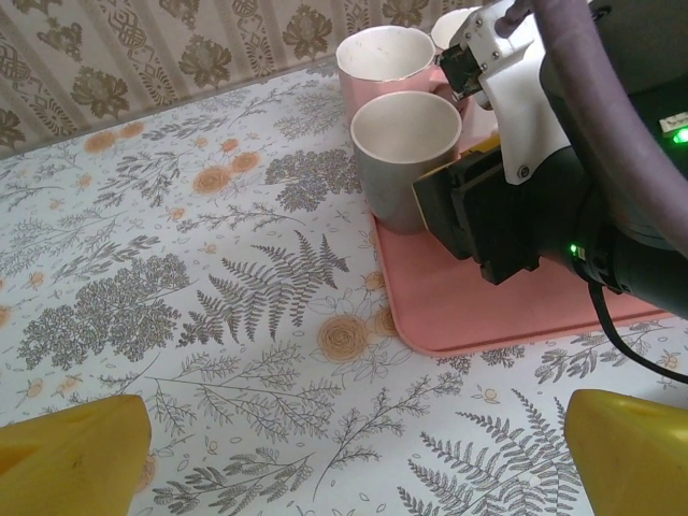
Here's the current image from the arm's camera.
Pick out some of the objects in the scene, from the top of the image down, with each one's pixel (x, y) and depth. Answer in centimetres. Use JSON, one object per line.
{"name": "pink mug", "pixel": [373, 62], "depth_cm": 36.8}
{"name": "pink tray", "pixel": [441, 304], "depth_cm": 33.5}

